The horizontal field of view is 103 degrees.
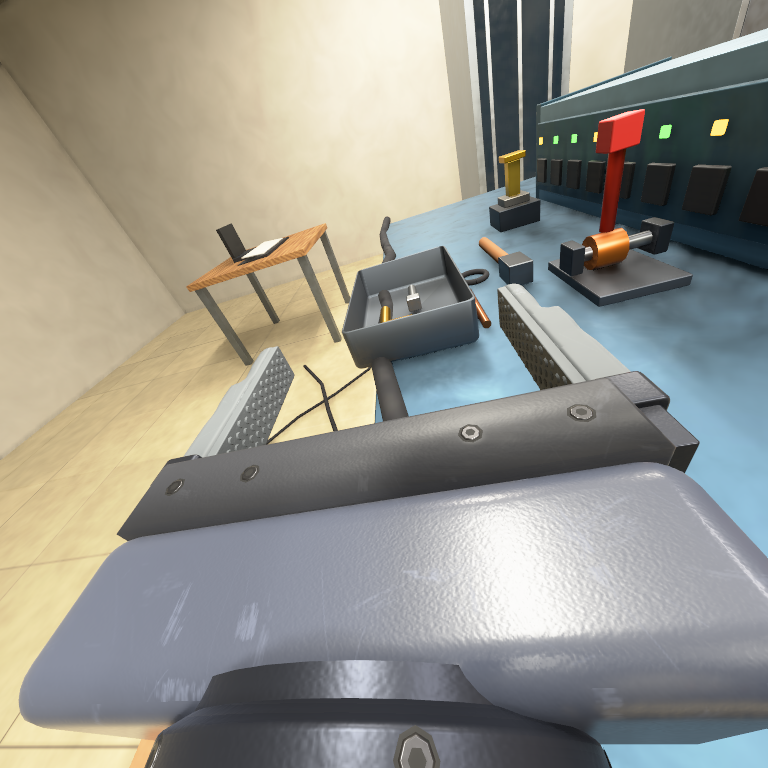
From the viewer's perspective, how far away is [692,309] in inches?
12.74

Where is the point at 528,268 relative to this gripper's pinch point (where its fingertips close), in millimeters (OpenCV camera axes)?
(218, -150, 305)

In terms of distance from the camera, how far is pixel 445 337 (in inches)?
15.14

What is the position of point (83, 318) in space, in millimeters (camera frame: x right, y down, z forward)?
(-3477, -758, 3512)

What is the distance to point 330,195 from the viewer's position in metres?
3.978

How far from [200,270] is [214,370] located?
2655mm

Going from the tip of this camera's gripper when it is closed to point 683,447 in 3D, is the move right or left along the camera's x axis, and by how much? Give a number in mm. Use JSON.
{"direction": "right", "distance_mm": 59}

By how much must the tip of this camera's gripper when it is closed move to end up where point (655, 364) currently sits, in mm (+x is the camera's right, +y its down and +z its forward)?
(250, 6, 126)

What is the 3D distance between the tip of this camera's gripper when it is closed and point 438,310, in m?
0.227

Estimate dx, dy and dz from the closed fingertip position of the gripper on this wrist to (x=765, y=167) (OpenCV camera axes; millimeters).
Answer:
(386, -195, 154)

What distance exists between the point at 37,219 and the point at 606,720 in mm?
5302

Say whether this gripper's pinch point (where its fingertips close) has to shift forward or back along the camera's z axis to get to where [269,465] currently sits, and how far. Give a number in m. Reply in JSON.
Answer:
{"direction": "back", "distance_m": 0.084}

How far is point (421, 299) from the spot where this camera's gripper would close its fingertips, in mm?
409

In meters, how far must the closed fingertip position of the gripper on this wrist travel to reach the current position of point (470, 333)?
0.254

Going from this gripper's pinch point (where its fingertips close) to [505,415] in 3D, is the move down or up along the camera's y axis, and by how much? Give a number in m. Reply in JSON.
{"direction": "down", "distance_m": 0.031}

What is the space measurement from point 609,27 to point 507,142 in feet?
8.483

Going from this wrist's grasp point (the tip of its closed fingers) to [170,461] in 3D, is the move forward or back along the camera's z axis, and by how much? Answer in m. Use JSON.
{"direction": "back", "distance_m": 0.056}

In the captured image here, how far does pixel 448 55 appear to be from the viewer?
7.574 feet

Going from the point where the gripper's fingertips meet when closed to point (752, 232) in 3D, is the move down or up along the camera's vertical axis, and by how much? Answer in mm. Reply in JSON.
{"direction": "up", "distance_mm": 142}

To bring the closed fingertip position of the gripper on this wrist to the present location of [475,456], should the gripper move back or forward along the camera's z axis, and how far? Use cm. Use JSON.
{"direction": "back", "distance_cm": 9.8}
